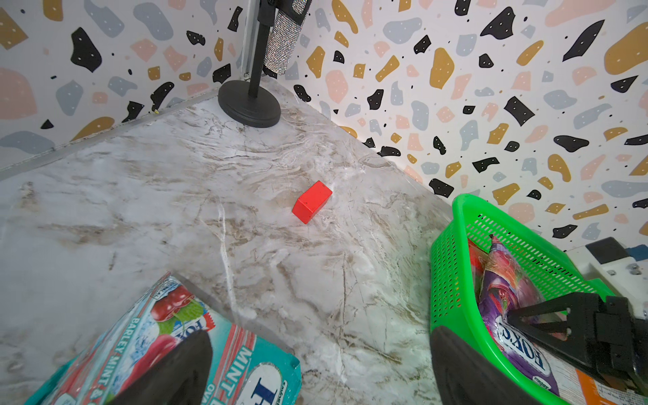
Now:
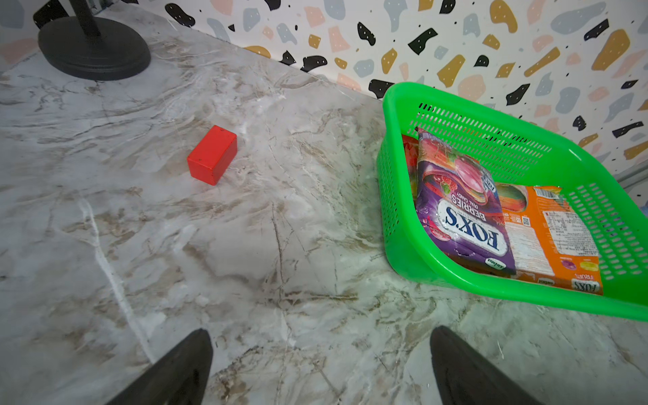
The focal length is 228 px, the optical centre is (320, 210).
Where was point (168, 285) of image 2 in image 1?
[262, 290]
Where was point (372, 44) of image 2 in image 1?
[442, 153]
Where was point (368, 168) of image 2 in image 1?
[422, 251]
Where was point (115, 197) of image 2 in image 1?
[240, 209]
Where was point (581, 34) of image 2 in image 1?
[629, 201]
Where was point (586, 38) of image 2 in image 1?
[634, 206]
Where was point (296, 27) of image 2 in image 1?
[384, 125]
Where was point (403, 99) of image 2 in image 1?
[469, 207]
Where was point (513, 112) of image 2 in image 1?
[558, 245]
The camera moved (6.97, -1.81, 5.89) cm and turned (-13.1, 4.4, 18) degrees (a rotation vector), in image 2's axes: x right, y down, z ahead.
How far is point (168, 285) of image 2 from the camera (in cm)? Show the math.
Same point in image 1: (262, 290)
Lens distortion: small
With the camera's turn undone = (262, 290) rotated by (13.1, -4.4, -18) degrees = (266, 252)
Disparity in x = 266 − 168 = 98 px
Pixels from centre = 266 − 320 = -54 px
Depth = (focal length × move right − pixels from centre × move ahead) / disparity = (228 × 6.97 − (-54) × 5.89) / 98 = (1589.16 − (-318.06)) / 98 = 1907.22 / 98 = 19.5 cm
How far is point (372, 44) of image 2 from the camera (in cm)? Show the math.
Same point in image 1: (442, 153)
Lens distortion: small, but non-square pixels can throw off triangulation
Depth by eye ≈ 40.6 cm
